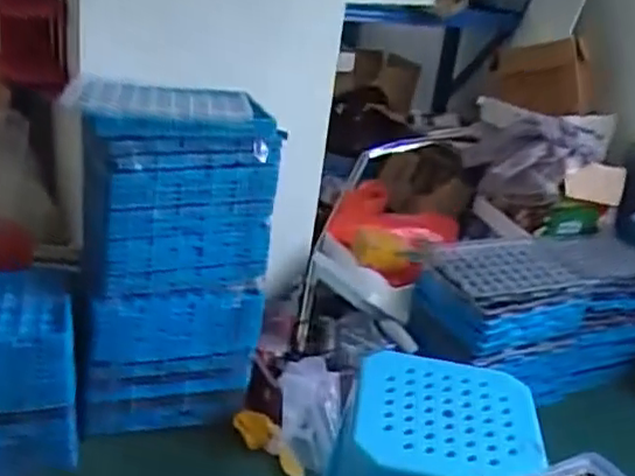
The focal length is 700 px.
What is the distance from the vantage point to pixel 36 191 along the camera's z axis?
1862 mm

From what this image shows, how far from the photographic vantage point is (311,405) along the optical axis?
161.6 centimetres

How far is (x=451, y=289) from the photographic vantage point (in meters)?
1.772

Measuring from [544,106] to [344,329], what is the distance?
1.293m

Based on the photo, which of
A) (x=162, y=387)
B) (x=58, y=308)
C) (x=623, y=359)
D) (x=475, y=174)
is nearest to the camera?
(x=58, y=308)

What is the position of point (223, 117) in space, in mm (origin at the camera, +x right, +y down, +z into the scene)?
(-198, -254, 1465)

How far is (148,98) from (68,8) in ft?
1.383

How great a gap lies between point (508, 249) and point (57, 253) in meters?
1.191

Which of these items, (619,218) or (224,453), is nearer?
(224,453)

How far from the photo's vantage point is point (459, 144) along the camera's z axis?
8.210ft

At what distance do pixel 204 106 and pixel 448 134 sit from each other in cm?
129.7

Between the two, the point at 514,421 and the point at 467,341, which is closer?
the point at 514,421

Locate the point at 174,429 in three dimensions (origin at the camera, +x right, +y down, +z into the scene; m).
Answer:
(-0.334, 0.448, 1.632)

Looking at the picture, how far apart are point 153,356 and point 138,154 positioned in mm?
465

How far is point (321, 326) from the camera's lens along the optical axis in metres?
1.996

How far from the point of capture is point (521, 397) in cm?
110.8

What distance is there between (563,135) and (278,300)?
97.9 cm

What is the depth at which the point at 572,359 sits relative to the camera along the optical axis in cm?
191.7

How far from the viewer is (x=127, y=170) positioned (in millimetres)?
1403

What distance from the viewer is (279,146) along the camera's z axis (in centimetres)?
148.6

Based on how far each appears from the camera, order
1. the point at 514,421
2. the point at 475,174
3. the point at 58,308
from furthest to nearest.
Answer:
the point at 475,174, the point at 58,308, the point at 514,421

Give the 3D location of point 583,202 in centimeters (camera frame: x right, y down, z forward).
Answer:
(81.2, -10.9, 214.1)
